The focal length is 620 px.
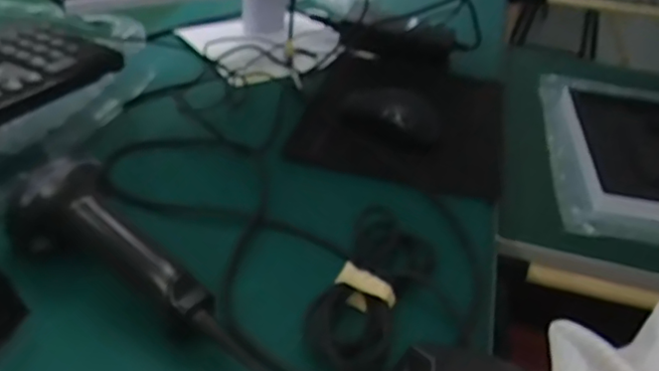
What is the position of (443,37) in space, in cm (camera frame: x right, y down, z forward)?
(12.6, -16.3, 68.1)

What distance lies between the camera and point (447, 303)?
426mm

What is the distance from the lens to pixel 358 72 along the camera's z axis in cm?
72.6

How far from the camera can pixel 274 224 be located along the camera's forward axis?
485mm

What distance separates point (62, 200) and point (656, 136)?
2.023 feet

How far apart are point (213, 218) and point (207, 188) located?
33mm

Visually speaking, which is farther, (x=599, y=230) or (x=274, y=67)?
(x=274, y=67)

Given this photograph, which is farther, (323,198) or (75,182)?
(323,198)

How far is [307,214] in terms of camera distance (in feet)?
1.598

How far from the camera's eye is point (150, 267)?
387 millimetres

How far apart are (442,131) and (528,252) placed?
13.8 cm

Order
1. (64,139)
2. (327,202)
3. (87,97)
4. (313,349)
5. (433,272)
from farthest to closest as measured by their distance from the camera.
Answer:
1. (87,97)
2. (64,139)
3. (327,202)
4. (433,272)
5. (313,349)

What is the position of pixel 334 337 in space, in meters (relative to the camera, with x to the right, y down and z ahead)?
(0.003, 0.095, 0.384)

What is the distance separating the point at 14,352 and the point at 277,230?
7.79 inches

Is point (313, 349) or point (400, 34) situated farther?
point (400, 34)

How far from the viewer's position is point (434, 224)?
488mm

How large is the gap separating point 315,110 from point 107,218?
27.5cm

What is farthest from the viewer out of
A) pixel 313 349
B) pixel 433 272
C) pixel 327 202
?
pixel 327 202

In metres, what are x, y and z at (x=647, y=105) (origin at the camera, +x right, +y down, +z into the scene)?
(0.358, -0.090, 0.693)

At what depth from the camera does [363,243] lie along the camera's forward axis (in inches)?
18.35

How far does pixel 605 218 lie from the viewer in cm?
56.0

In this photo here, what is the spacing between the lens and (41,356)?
0.362m

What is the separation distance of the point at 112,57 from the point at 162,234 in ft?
0.568
